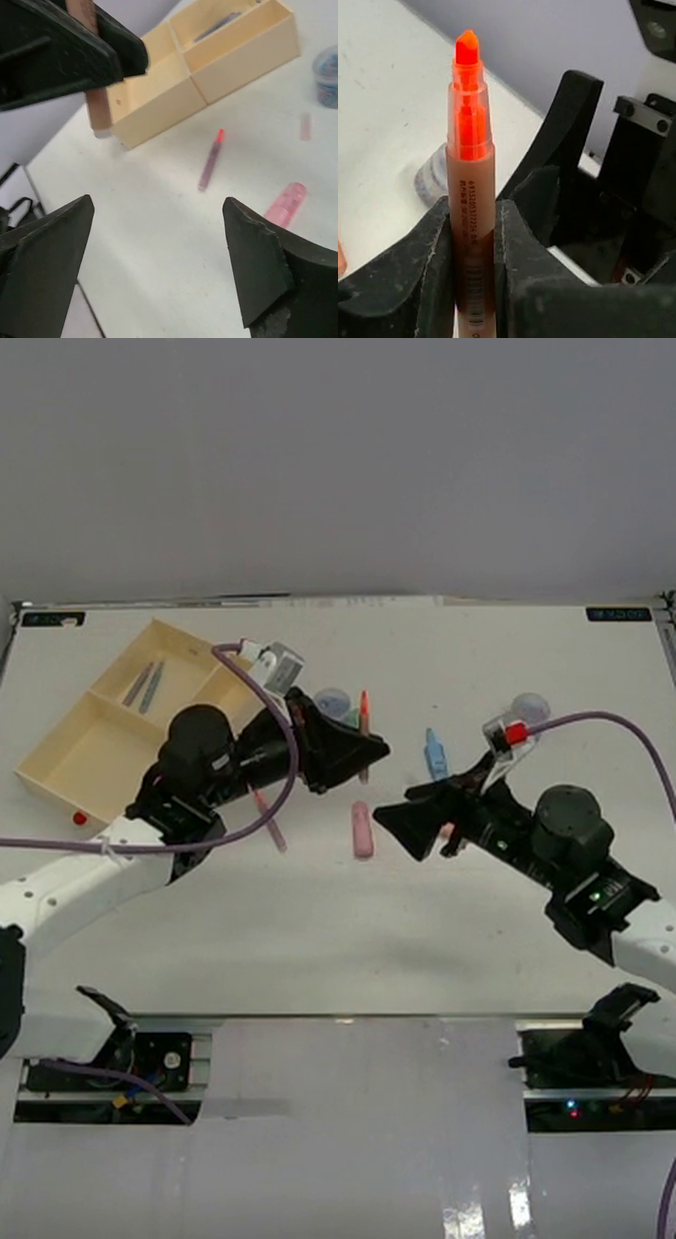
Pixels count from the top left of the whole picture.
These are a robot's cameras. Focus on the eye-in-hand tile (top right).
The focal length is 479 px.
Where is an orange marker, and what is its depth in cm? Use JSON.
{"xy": [468, 152], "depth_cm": 10.2}
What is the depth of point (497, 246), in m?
0.104
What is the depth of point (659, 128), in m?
0.225
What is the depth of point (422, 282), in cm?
8.4
